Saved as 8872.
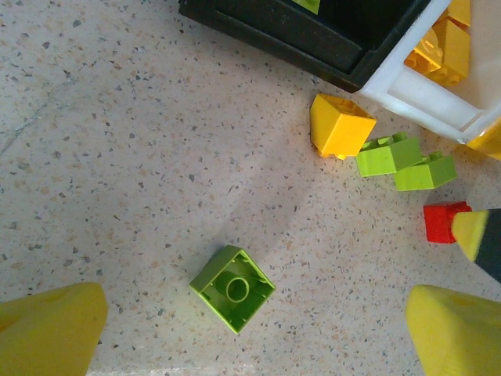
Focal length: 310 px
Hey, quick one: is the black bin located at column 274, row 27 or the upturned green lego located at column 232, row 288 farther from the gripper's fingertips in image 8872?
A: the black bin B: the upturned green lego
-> A
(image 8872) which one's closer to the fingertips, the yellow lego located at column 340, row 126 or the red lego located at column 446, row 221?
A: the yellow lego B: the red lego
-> A
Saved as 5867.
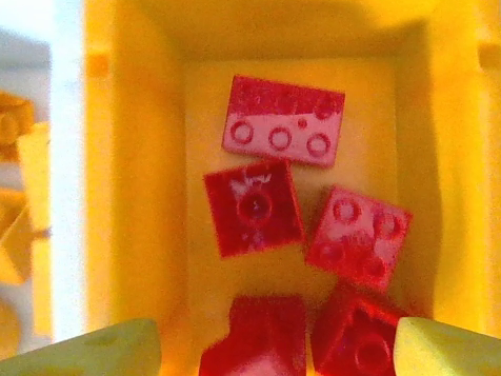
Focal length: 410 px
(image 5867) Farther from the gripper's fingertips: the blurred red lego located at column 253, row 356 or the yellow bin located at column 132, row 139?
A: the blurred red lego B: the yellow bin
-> B
